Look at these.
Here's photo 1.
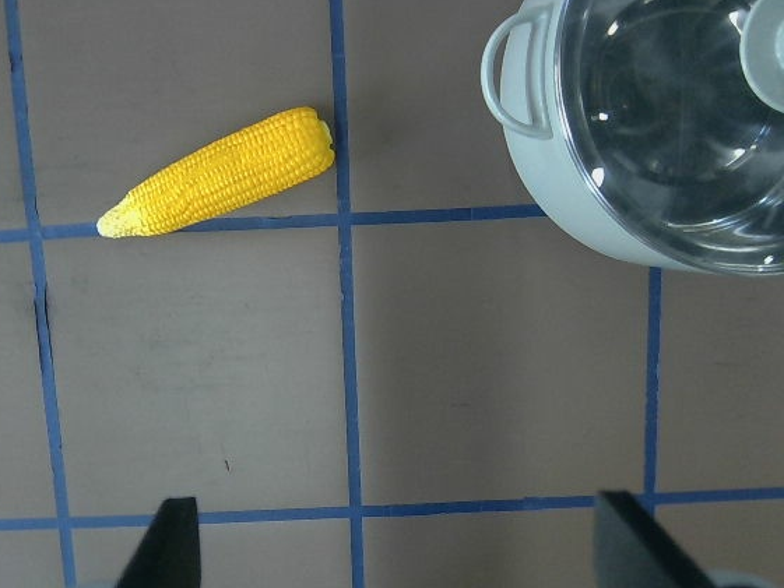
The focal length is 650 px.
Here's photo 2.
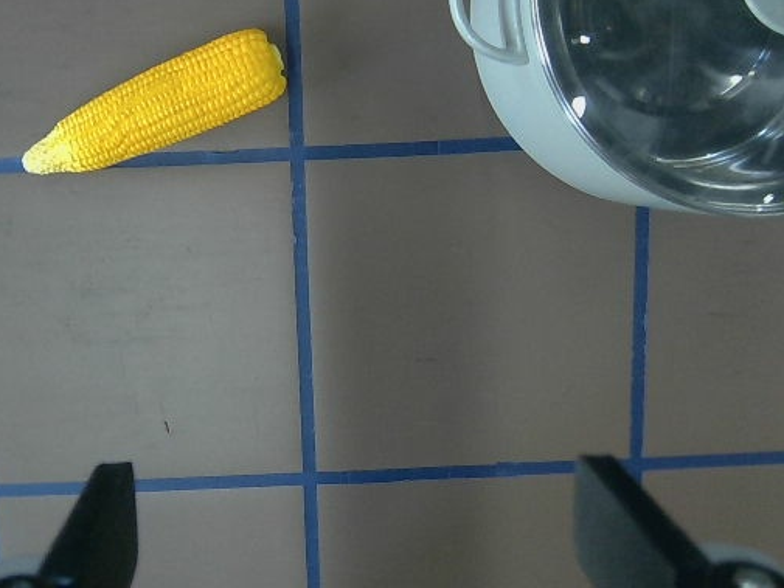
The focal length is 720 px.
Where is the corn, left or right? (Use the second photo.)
left
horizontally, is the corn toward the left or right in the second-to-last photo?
left
